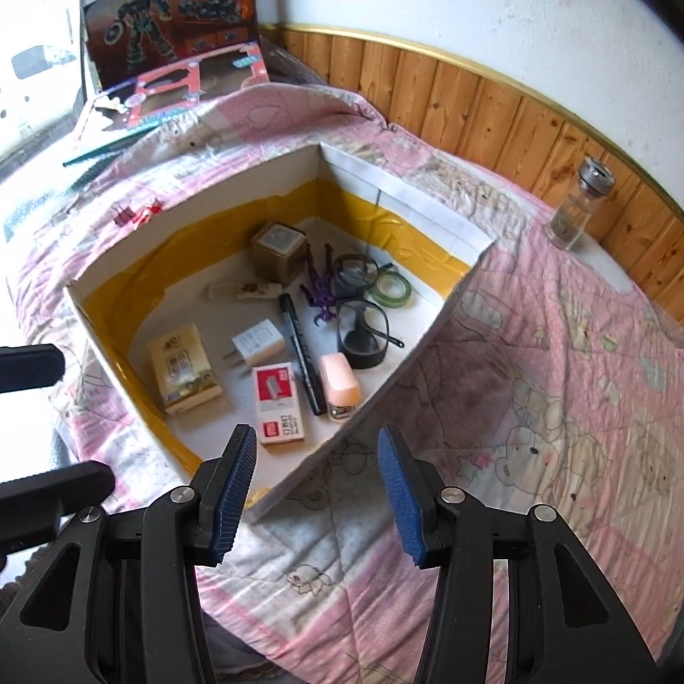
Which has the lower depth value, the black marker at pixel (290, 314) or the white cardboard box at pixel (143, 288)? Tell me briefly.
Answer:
The white cardboard box, it seems.
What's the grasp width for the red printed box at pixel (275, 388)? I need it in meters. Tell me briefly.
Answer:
Probably around 0.037 m.
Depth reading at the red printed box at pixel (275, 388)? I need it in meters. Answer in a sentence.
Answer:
Its depth is about 0.288 m.
